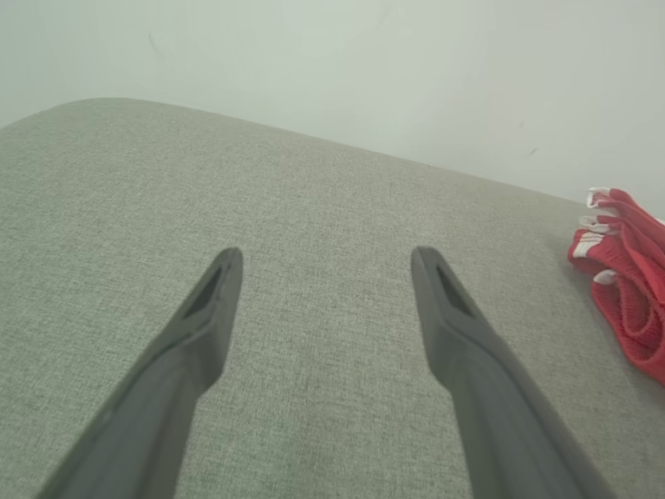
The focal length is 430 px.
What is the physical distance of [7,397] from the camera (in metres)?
0.174

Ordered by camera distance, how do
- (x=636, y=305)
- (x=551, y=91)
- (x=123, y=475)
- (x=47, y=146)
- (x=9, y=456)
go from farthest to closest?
(x=551, y=91), (x=47, y=146), (x=636, y=305), (x=9, y=456), (x=123, y=475)

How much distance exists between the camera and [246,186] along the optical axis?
0.333 metres

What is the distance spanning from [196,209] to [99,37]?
484 millimetres

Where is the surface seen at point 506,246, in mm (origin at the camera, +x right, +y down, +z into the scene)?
(139, -2, 334)

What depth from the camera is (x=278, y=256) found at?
0.883 feet

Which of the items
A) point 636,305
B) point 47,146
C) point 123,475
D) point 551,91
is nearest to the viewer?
point 123,475

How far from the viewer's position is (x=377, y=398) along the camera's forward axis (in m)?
0.207

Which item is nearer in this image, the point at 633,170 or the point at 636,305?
the point at 636,305

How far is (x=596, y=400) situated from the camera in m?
0.231

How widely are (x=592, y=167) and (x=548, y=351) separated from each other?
0.510 m

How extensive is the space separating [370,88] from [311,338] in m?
0.479

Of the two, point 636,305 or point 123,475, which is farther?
point 636,305

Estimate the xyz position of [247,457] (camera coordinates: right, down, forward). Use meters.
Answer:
(-0.036, 0.089, 0.177)

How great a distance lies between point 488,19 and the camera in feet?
1.801

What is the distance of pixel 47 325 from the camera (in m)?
0.203

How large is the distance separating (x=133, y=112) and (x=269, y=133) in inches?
5.77

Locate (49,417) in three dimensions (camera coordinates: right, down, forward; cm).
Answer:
(-12.0, 7.2, 17.1)

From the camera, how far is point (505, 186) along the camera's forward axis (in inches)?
17.97

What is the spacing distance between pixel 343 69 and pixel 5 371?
1.793ft

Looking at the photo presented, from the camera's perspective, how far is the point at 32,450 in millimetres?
161

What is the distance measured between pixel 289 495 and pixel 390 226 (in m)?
0.203
